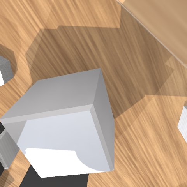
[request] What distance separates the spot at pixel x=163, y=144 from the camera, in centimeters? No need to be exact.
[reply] 10
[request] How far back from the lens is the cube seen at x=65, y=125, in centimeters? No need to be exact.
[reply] 5
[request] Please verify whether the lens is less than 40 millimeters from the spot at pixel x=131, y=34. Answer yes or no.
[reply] no
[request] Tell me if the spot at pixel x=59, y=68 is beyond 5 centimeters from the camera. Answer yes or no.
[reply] yes
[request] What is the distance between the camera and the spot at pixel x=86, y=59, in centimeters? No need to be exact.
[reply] 8
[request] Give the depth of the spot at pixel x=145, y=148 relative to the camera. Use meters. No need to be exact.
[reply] 0.10
